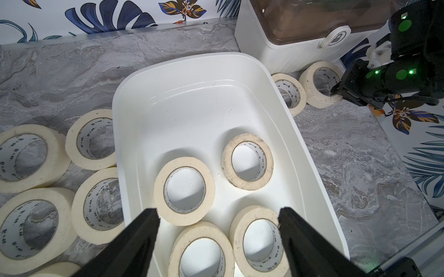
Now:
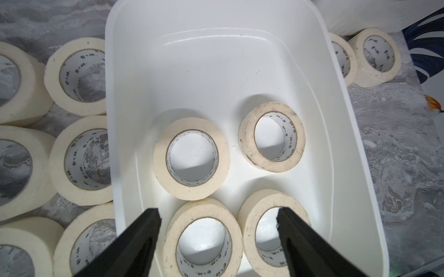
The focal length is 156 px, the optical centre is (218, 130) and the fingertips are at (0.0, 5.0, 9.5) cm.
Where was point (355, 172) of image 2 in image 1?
[311, 180]
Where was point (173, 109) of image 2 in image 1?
[166, 151]
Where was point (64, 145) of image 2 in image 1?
[83, 196]
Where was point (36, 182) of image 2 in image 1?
[62, 231]
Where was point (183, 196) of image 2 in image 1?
[181, 222]
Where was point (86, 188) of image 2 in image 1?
[101, 229]
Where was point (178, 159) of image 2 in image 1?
[173, 192]
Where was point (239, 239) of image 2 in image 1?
[230, 252]
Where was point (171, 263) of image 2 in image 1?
out of view
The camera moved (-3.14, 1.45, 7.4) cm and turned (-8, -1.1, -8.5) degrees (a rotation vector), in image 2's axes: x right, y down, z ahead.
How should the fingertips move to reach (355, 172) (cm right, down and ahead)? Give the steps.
Match in image 1: (311, 180)
Lens distortion: small
With the camera's turn undone = (311, 180) rotated by (8, 1.1, 8.5) degrees = (305, 170)
Parallax in x = 305 − 355 = -50 px
Pixels from centre = 305 − 218 = 87 px
Depth = (focal length × move right − pixels from centre × move ahead) ÷ parallax = (156 × (-3.14) − 87 × 7.4) ÷ (-50) = (-489.84 − 643.8) ÷ (-50) = -1133.64 ÷ (-50) = 22.7 cm
Right of the camera ≈ 20.0 cm
Down from the camera ≈ 5.7 cm
From the fingertips = (right, down, depth) − fingertips = (20.0, 5.7, 22.7) − (0.0, 5.0, 9.5) = (20.0, 0.7, 13.2) cm
Between the fingers? no
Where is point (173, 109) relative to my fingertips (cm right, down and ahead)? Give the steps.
Match in image 1: (166, 151)
Lens distortion: small, but non-square pixels can throw off triangulation
Estimated depth ≈ 27.8 cm
Right of the camera ≈ -8.1 cm
Down from the camera ≈ -3.5 cm
From the fingertips = (right, down, depth) − fingertips = (-8.1, -3.5, 27.8) − (0.0, 5.0, 9.5) = (-8.1, -8.5, 18.3) cm
Between the fingers? no
